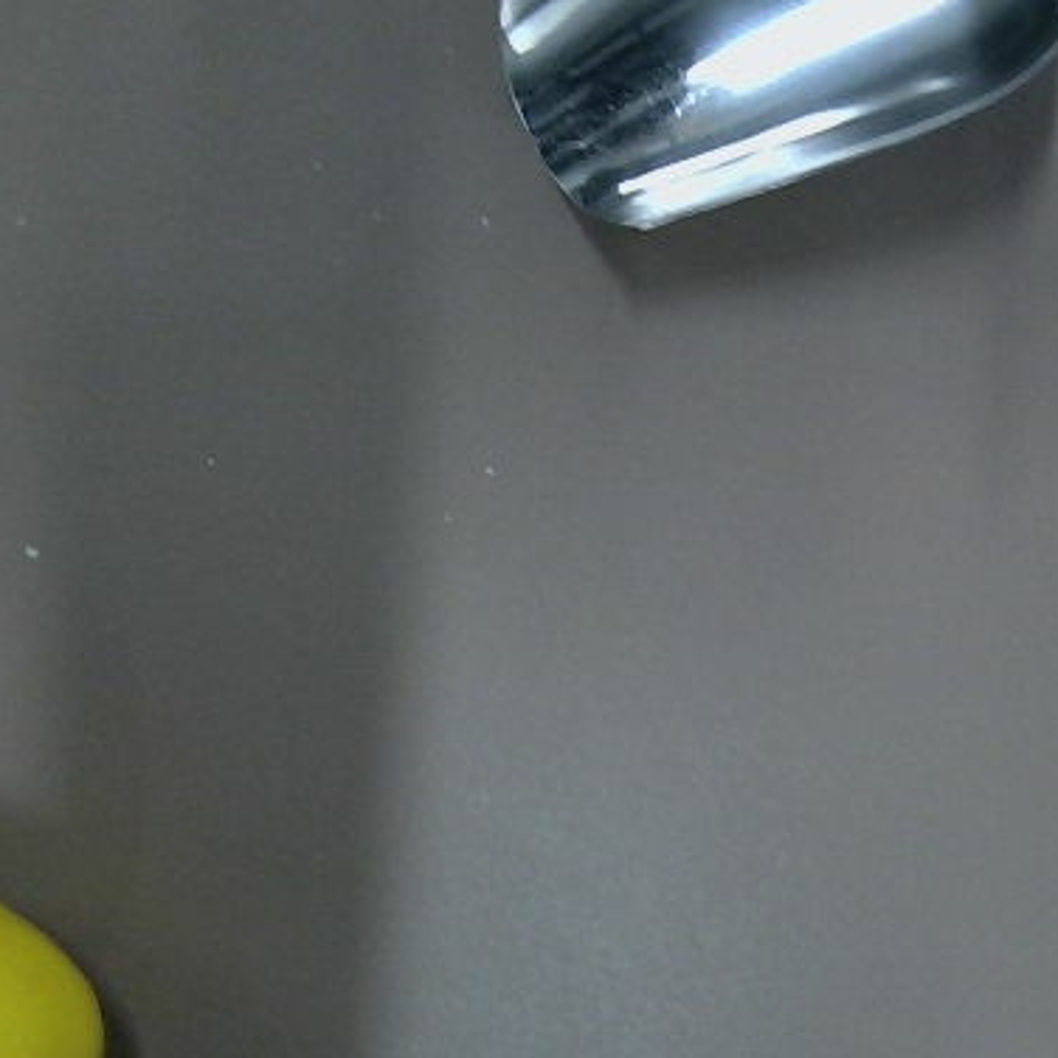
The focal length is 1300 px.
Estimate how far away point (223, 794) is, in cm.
34.6
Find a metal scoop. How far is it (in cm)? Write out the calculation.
Location: (710, 43)
Edges: (505, 57), (1048, 57)
Apparent size = 1048 − 505 = 543 px
Physical size ≈ 13.1 cm
Depth = focal length × physical size ÷ apparent size = 1300 × 13.1 ÷ 543 = 31.4 cm
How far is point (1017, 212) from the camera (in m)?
0.339
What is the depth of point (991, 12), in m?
0.305
